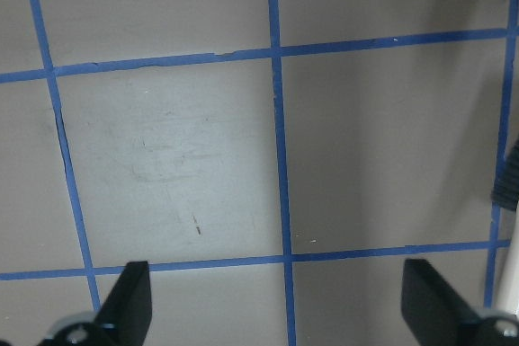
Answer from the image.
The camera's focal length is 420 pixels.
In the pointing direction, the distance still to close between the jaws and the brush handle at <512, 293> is 269 millimetres.
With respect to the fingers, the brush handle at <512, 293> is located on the right.
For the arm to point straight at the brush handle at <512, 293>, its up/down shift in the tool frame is 157 millimetres down.
